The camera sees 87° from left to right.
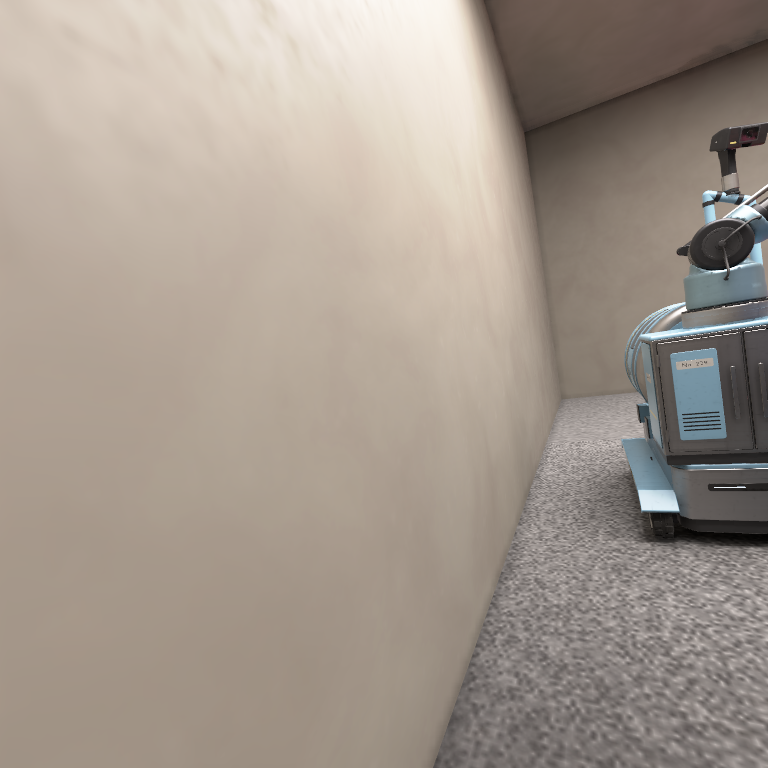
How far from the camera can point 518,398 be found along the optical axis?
1806mm

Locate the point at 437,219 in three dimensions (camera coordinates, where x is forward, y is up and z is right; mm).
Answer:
(1033, 419, 136)

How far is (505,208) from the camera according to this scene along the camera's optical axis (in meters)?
2.18

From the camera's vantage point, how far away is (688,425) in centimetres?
110.7

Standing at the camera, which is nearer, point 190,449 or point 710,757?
point 190,449

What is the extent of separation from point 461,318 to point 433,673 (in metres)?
0.81

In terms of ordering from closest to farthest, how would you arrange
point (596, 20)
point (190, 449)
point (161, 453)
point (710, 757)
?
point (161, 453), point (190, 449), point (710, 757), point (596, 20)

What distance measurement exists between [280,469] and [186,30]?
431mm

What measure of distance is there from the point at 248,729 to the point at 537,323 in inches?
116.68

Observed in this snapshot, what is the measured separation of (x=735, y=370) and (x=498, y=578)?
82.7cm

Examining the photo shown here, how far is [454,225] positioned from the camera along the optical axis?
117.7 centimetres

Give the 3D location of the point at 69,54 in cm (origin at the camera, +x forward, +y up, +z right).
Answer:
(28.6, 23.2, -22.2)

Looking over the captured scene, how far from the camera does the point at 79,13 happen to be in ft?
0.97

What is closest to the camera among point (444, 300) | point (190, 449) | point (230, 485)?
point (190, 449)

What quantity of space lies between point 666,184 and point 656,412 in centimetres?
349.5

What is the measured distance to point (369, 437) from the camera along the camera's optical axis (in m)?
0.59

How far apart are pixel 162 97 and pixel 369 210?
37.8cm

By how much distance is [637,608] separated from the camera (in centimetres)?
93.2

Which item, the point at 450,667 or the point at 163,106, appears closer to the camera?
the point at 163,106

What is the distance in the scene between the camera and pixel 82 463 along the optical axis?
0.861 feet

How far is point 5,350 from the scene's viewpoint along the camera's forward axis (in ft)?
0.77

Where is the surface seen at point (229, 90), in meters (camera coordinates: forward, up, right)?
(0.423, 0.306, -0.161)

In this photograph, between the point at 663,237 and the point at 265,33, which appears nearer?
the point at 265,33
